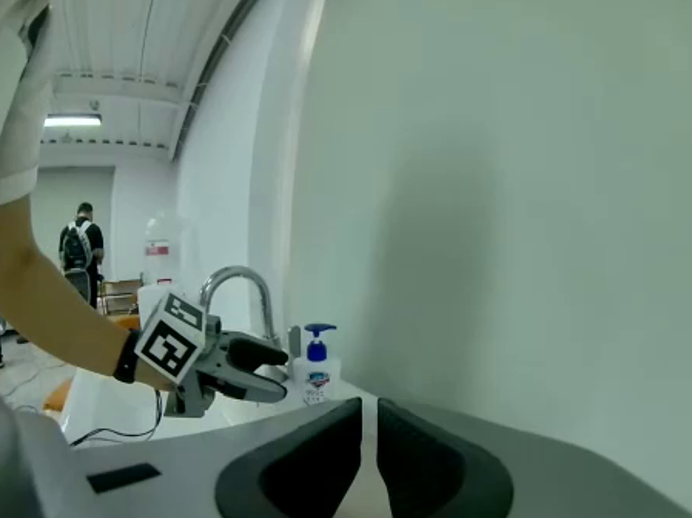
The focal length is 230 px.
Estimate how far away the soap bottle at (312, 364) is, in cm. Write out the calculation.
True size ≈ 7.2 cm
Endpoints: (293, 364), (339, 364)
Size in pixels = 339 - 293 = 46 px
Distance from the camera = focal length · true size / size in pixels = 230 · 7.2 / 46 = 36.0 cm
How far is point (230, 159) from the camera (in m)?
0.747
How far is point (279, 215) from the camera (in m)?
0.691
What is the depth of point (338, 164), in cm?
57.1
